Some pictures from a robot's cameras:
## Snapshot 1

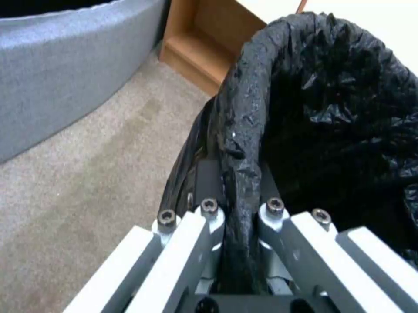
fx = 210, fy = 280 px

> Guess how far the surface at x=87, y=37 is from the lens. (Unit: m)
approx. 0.420 metres
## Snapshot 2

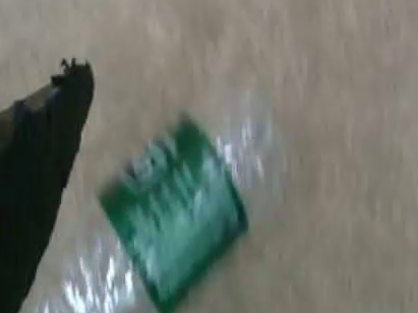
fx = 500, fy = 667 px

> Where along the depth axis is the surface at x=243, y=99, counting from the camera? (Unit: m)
approx. 0.312 metres
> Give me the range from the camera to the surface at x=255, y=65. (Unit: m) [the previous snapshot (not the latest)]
approx. 0.128 metres
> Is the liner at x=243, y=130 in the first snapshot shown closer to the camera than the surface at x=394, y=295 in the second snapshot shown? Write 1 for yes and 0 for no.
1
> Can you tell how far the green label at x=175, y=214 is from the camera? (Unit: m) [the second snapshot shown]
approx. 0.231 metres
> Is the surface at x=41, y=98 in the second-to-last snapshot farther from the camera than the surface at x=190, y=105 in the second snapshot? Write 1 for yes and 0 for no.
1
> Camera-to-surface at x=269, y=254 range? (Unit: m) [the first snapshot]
approx. 0.089 metres
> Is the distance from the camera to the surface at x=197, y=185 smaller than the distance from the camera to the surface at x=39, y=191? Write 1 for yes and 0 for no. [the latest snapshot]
0
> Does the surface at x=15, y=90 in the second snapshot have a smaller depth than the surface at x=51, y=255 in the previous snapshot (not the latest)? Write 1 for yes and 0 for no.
1
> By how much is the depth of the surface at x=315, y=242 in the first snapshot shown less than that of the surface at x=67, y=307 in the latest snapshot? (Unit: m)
0.207 metres
